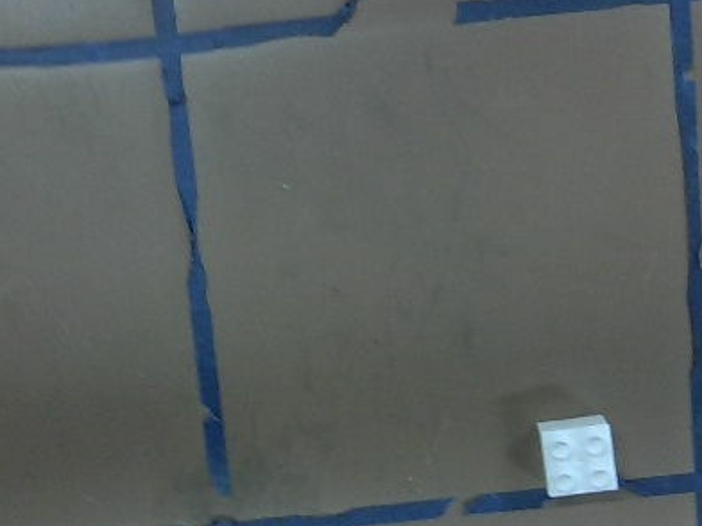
(1) Can I get the width of the small block?
Solution: 3.3 cm.
(2) Please tell me the depth of the small block as seen from the camera.
Solution: 38.4 cm.
